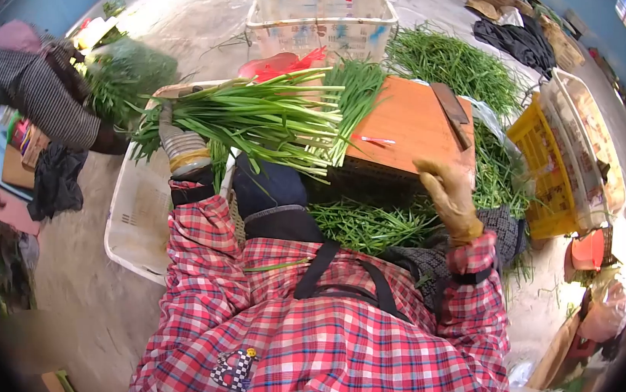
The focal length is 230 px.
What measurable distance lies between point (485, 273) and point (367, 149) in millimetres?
459

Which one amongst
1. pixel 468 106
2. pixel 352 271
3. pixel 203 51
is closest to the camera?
pixel 352 271

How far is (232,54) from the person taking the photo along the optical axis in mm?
1162

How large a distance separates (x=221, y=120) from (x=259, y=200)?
230 mm

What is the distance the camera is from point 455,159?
608mm

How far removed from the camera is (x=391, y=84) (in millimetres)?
691

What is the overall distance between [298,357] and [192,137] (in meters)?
0.305

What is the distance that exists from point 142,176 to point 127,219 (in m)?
0.173

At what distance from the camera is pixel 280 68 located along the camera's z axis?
35.25 inches

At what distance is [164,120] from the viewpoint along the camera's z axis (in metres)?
0.301

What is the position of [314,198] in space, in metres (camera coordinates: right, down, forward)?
(0.006, 0.010, 0.871)

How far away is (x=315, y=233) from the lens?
483 mm

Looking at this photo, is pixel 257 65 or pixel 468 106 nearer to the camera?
pixel 468 106

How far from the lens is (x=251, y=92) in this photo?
0.283m

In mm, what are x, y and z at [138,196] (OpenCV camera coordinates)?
(-652, 18, 697)

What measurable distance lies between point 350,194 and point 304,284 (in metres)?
0.509

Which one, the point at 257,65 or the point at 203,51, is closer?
the point at 257,65

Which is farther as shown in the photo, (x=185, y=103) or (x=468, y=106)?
(x=468, y=106)

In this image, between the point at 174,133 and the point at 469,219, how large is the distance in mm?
450

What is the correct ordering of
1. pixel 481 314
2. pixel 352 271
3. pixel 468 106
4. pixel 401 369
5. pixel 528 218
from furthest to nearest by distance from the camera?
1. pixel 528 218
2. pixel 468 106
3. pixel 352 271
4. pixel 481 314
5. pixel 401 369

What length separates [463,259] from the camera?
0.893 ft

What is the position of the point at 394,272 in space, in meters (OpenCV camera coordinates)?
(0.162, 0.158, 0.435)

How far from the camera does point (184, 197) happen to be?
28.7 cm
